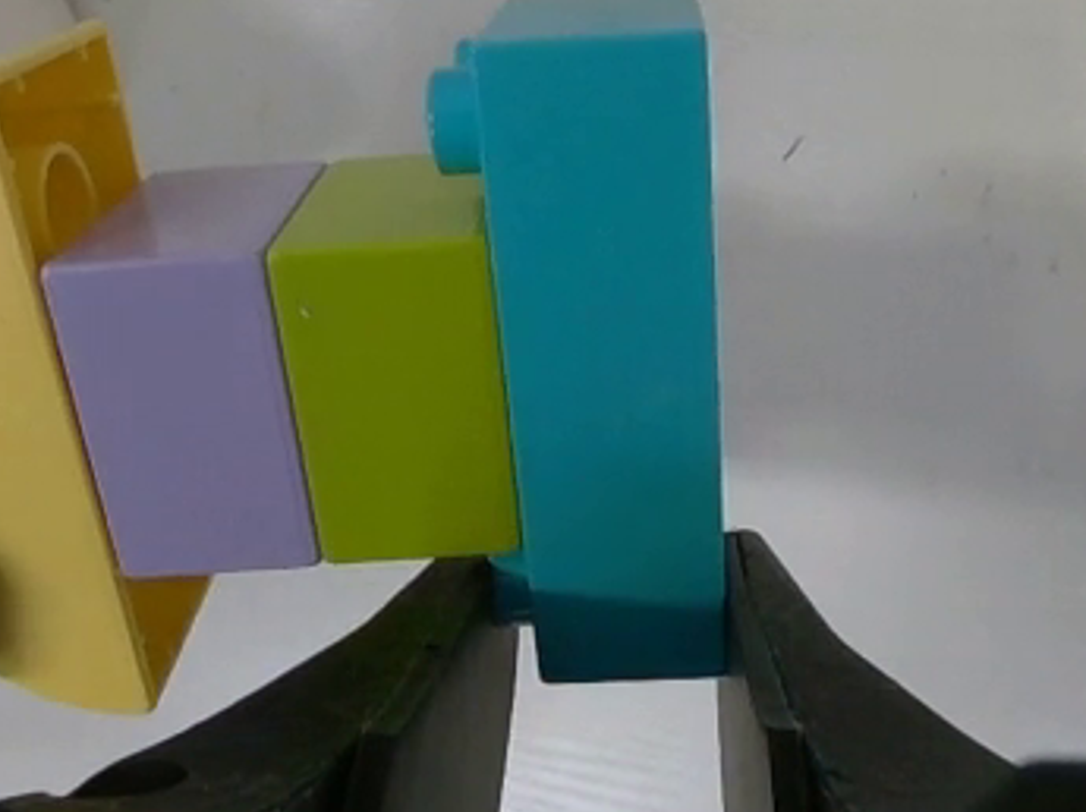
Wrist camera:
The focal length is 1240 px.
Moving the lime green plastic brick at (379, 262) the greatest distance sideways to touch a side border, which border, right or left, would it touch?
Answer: right
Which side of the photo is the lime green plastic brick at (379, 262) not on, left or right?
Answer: right
